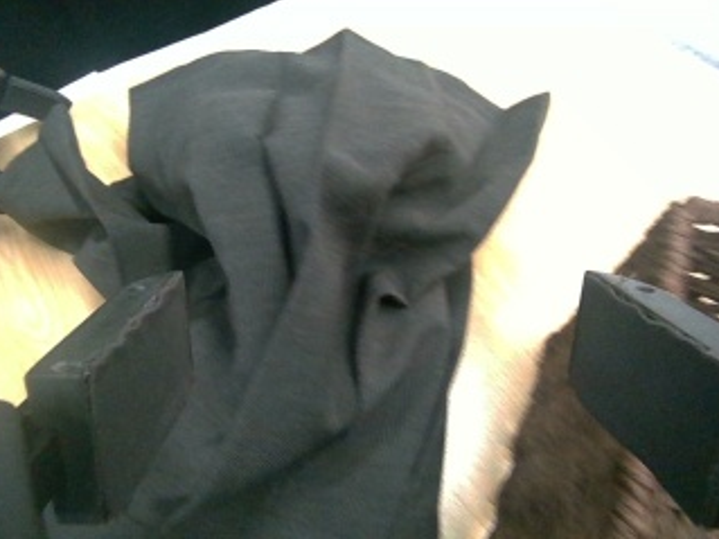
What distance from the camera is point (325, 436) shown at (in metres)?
0.176

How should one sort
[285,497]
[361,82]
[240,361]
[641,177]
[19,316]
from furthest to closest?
[641,177] → [19,316] → [361,82] → [285,497] → [240,361]

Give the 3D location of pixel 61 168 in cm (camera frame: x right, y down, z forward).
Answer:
(-14.9, -5.1, 23.7)

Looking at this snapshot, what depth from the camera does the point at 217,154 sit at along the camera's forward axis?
186 mm

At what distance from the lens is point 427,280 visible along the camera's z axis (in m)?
0.232

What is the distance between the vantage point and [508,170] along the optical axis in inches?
9.73

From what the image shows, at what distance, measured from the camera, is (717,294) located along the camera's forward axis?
19.4cm

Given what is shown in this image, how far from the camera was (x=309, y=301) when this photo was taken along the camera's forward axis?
160 millimetres

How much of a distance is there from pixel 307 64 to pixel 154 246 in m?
0.112

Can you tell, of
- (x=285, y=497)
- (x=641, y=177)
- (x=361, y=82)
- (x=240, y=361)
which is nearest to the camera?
(x=240, y=361)

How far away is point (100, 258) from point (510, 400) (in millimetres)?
210

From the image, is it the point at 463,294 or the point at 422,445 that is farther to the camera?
the point at 463,294

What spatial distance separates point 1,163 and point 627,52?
489mm

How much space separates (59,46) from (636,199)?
112.5 centimetres

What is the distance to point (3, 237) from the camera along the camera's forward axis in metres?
0.298

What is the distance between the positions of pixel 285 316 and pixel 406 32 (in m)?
0.346

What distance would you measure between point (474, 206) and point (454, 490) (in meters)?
0.133

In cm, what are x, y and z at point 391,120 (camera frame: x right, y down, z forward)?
(1.3, -6.4, 21.0)

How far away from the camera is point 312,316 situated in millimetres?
161

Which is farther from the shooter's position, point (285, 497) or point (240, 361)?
point (285, 497)

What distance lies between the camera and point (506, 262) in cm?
29.6

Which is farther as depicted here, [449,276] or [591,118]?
[591,118]

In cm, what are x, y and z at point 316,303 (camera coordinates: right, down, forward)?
(-1.4, 1.1, 16.2)
